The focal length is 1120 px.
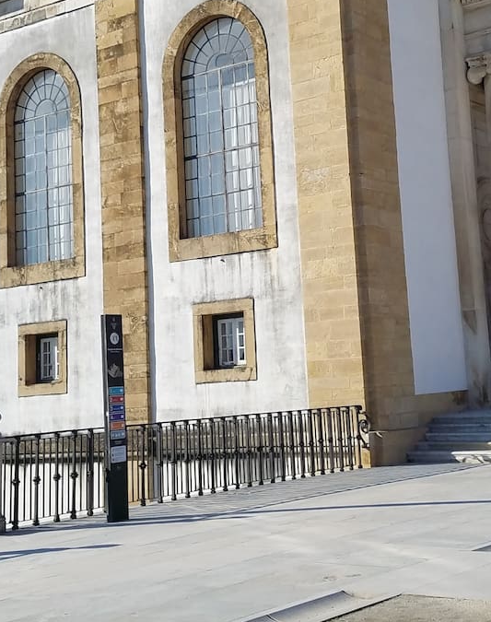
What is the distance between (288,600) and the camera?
25.6 feet

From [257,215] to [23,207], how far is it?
273 inches

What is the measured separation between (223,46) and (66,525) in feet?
39.1

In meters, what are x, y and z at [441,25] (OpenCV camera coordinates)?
(4.12, -6.00, 23.13)

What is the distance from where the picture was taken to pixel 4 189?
2600 centimetres

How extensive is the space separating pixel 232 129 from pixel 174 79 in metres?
1.86

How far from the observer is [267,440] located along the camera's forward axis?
1888 centimetres

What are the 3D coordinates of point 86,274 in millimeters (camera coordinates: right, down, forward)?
(-3396, -792, 24040)

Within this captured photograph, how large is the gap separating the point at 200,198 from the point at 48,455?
606cm

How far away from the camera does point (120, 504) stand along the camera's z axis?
13645 mm

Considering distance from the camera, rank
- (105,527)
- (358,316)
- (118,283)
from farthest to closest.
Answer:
(118,283) > (358,316) > (105,527)

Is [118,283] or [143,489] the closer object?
[143,489]

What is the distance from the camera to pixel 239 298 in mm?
21423

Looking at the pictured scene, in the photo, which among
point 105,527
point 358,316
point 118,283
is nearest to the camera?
point 105,527

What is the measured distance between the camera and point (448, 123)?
900 inches

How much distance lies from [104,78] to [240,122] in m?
3.81

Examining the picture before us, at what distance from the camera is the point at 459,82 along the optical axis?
23.0 metres

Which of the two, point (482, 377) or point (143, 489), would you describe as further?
point (482, 377)

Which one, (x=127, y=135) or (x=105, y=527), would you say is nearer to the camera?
(x=105, y=527)

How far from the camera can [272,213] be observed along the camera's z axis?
21.0m

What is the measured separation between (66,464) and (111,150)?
6.59 metres

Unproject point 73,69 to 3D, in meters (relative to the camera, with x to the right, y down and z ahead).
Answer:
(-3.86, -5.40, 24.95)

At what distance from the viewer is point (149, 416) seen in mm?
22568
